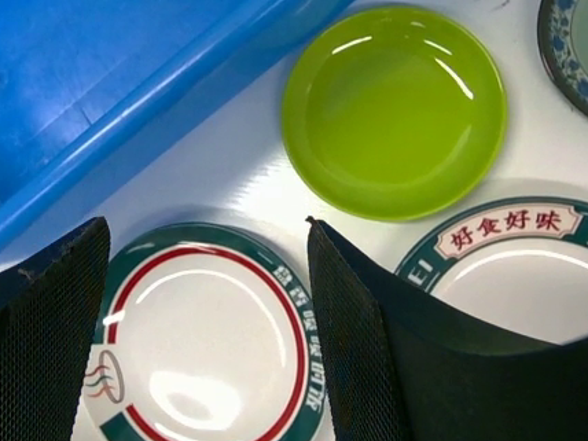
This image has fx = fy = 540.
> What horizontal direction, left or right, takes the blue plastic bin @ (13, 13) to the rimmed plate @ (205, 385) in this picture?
right
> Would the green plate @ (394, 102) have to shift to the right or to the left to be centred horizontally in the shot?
left
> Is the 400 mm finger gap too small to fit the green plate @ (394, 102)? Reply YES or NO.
NO.
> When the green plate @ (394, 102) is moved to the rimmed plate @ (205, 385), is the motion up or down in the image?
down
